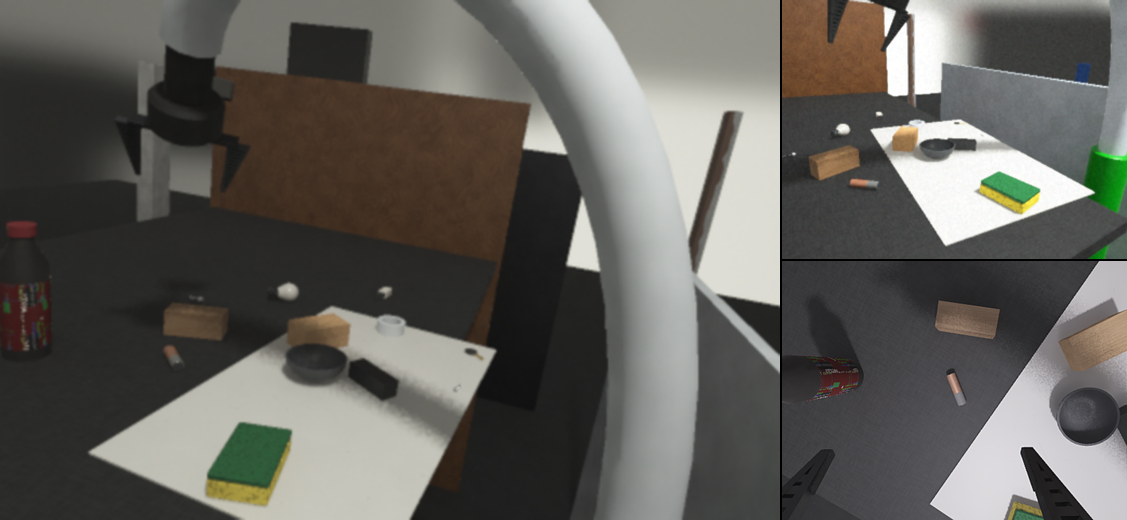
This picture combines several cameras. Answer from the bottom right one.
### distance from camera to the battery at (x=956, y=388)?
33.2 cm.

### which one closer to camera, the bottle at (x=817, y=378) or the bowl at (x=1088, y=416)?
The bottle.

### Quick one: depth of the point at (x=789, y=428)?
37.9 cm.

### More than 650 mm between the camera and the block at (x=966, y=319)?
No.

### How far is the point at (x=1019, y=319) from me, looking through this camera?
32.7 cm.

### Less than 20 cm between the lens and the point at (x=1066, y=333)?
No.

